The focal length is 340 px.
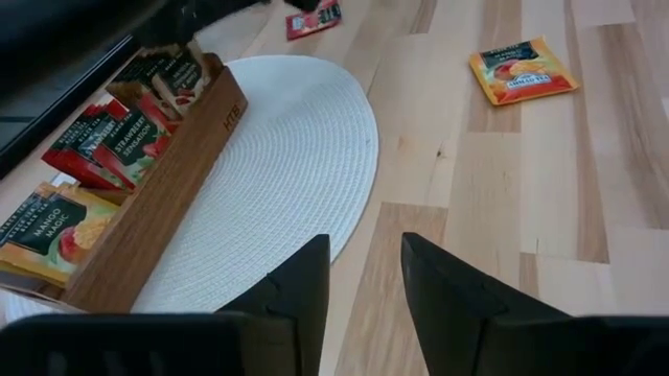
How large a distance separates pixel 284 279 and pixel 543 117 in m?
0.270

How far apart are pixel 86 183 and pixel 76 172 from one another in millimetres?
11

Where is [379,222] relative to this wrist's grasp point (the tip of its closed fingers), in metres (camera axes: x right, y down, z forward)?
(0.021, 0.004, 0.137)

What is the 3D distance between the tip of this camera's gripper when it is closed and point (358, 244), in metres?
0.132

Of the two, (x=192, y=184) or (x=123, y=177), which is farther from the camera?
(x=192, y=184)

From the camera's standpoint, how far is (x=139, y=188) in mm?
261

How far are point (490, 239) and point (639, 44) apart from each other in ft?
0.749

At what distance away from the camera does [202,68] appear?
0.324 metres

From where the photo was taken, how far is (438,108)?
30.1 cm

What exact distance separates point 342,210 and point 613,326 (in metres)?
0.228

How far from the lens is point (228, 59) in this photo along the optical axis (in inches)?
18.24

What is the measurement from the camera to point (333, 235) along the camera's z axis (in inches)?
9.83

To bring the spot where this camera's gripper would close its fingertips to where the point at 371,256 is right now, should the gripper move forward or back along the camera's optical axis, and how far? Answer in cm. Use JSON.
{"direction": "forward", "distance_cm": 12.3}

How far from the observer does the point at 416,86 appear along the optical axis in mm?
326

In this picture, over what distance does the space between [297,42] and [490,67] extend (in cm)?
24.4

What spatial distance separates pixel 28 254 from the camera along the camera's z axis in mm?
230

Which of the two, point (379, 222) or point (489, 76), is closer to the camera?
point (379, 222)

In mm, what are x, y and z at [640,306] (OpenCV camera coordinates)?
(158, 60, 175)

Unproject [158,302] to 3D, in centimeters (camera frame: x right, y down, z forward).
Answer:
(-13.4, 8.4, 25.2)

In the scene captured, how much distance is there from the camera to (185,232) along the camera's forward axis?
288mm

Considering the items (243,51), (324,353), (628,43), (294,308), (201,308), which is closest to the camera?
(294,308)

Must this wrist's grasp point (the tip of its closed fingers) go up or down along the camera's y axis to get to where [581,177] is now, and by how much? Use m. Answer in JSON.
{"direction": "up", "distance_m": 0.029}

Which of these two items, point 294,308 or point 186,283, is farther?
point 186,283

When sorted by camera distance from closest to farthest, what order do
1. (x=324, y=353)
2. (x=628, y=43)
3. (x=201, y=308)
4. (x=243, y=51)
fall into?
(x=324, y=353)
(x=201, y=308)
(x=628, y=43)
(x=243, y=51)

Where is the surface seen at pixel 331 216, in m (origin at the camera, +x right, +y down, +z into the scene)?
(-0.004, 0.020, 0.260)

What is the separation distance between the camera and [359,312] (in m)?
0.211

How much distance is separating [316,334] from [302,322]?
18 millimetres
